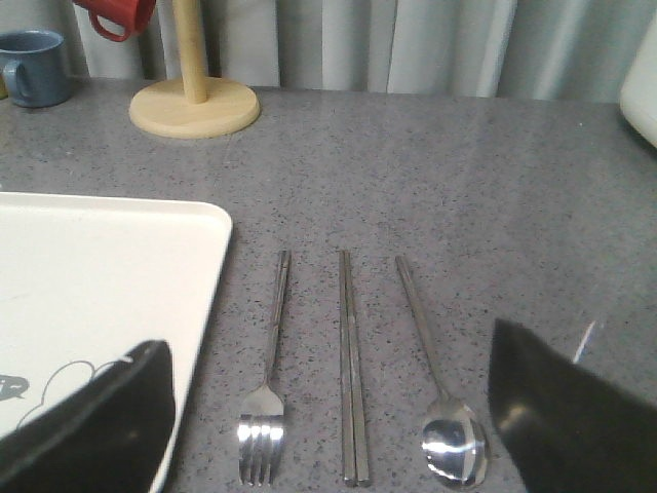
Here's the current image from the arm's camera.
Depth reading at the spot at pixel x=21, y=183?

0.469 m from the camera.

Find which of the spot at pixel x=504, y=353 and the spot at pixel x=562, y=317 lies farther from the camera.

My answer is the spot at pixel x=562, y=317.

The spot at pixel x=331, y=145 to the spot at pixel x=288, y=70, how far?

Roughly 0.173 m.

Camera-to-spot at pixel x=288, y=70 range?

Maybe 0.668 m.

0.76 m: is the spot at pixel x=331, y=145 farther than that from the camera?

No

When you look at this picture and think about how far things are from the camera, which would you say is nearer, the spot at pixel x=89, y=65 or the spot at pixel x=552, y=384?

Closer: the spot at pixel x=552, y=384

